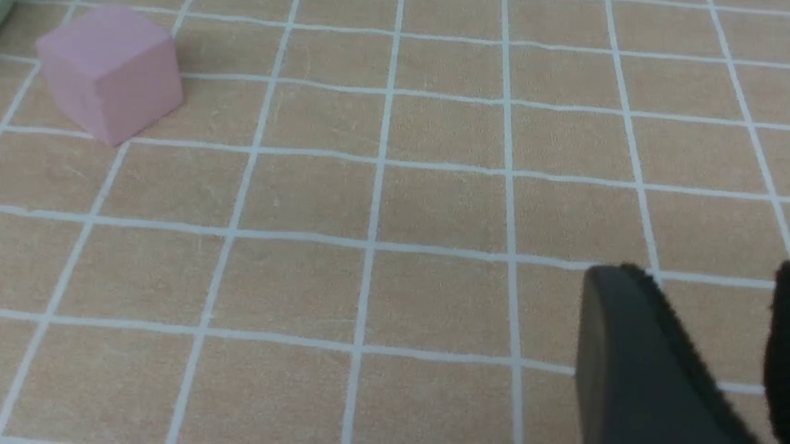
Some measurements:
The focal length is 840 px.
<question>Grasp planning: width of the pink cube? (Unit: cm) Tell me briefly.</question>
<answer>5.1 cm or so.</answer>
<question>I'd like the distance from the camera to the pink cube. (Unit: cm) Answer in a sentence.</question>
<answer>It's about 30.0 cm away.</answer>
